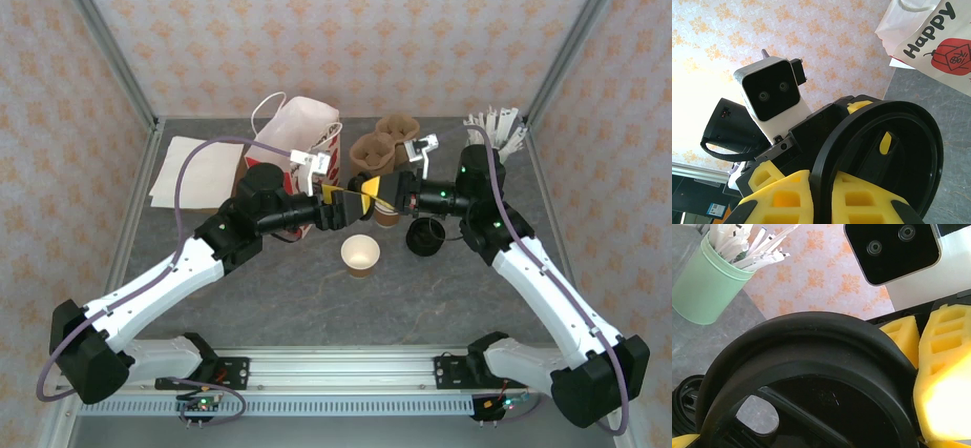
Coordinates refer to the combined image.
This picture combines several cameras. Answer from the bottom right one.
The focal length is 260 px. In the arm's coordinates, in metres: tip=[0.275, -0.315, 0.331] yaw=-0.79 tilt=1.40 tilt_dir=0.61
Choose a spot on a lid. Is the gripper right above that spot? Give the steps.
Lid: pixel (816, 389)
Where the gripper would land: (809, 446)
Error right in the image ≈ -0.017 m, ignoring height (the point only appears right of the landing spot because of the viewpoint)
Error up in the image ≈ 0.003 m
Image right, in the arm's axes = (cos(yaw), sin(yaw)) = (cos(-0.79), sin(-0.79)) = (0.704, -0.710)
Image up, in the arm's axes = (-sin(yaw), cos(yaw)) = (0.710, 0.704)
Move = error right × image right + error up × image up = -0.017 × (0.704, -0.710) + 0.003 × (0.710, 0.704) = (-0.010, 0.014) m
New position = tip + move = (0.275, -0.315) + (-0.010, 0.014) = (0.265, -0.301) m
Length of the move = √((-0.010)² + 0.014²) = 0.017 m
Lined up (within 0.02 m)? 0.017 < 0.02, so yes
